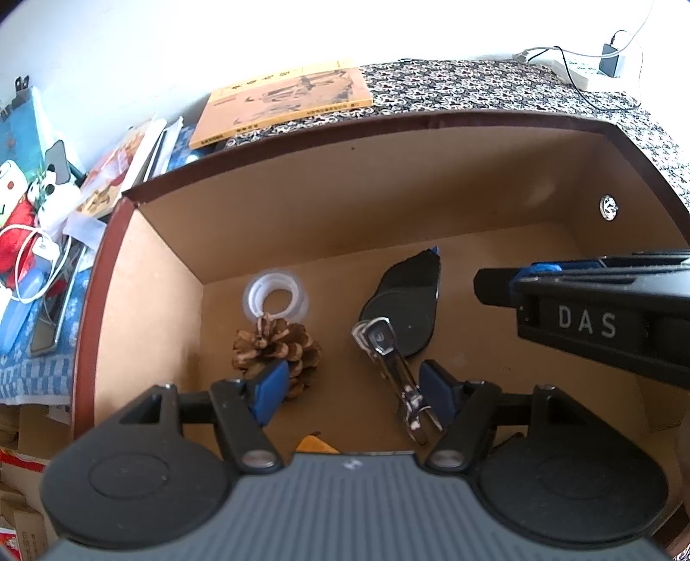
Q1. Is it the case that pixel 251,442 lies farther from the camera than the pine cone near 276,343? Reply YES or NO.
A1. NO.

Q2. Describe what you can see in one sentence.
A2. My gripper is over an open brown box holding a few small items, with books and assorted clutter around it.

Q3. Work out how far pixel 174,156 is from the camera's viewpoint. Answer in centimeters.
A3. Roughly 38.2 centimeters.

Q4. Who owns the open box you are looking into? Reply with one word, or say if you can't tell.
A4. Unknown

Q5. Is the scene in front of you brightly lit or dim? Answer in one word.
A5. Bright

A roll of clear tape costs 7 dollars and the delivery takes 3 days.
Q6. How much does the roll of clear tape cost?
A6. The roll of clear tape costs 7 dollars.

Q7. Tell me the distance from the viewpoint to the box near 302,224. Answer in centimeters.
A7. The camera is 19.9 centimeters from the box near 302,224.

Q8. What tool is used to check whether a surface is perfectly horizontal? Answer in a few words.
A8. A spirit level

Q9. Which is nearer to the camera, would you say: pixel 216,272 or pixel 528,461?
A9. Pixel 528,461 is closer.

